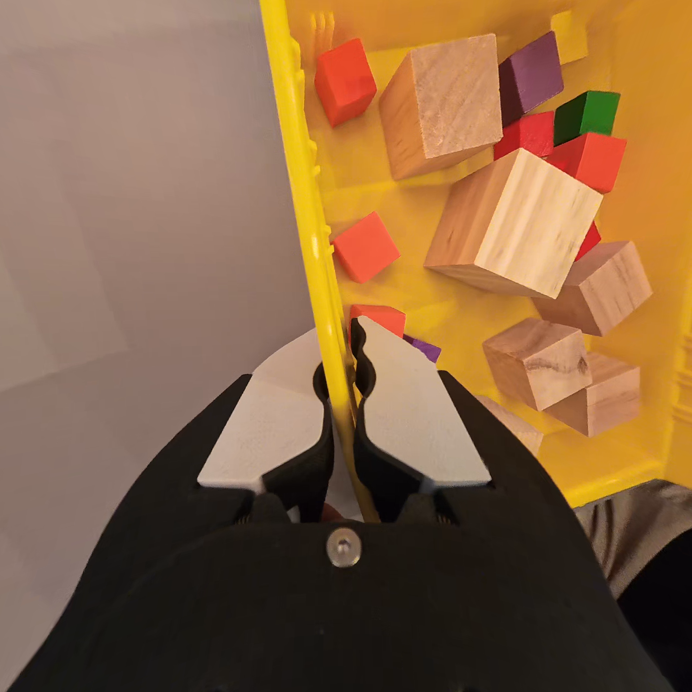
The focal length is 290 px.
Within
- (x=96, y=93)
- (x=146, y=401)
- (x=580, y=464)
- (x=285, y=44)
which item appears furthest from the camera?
(x=580, y=464)

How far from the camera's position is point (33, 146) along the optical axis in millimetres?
137

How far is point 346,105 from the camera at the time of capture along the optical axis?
129 millimetres

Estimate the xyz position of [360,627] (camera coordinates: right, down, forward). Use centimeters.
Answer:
(0.2, 4.0, 4.1)

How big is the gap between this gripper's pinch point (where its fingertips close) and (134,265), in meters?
0.12

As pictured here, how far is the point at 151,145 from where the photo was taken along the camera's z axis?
0.14m

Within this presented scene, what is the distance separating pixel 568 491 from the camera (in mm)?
188

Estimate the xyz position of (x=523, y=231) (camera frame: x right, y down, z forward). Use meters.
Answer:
(0.080, -0.052, 0.132)

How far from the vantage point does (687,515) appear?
0.32 meters

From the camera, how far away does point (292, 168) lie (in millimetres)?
78

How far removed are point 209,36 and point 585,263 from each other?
0.747 feet

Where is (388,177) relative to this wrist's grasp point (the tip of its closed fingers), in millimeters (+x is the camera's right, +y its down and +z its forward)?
(22, -81, 14)

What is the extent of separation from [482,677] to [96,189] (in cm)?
21.6

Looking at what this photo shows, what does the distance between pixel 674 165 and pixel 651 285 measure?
6.3cm

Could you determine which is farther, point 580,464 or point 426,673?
point 580,464

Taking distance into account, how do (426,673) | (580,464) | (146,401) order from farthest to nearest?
(580,464) → (146,401) → (426,673)

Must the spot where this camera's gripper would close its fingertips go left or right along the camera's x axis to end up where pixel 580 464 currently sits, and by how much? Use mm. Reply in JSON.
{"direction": "right", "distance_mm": 161}

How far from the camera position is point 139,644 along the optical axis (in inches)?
1.55

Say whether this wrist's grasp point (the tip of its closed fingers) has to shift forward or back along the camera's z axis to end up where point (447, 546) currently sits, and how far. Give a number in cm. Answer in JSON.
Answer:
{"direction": "back", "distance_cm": 9.4}

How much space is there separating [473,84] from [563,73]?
8.4 cm

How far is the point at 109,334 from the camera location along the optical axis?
164mm

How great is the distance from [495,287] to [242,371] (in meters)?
0.16

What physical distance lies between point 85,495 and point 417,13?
1.041ft

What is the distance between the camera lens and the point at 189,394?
0.18 meters

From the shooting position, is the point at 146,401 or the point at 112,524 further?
the point at 146,401

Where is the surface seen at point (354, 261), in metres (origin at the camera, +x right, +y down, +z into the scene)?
(0.004, -0.042, 0.143)

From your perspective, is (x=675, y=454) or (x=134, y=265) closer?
(x=134, y=265)
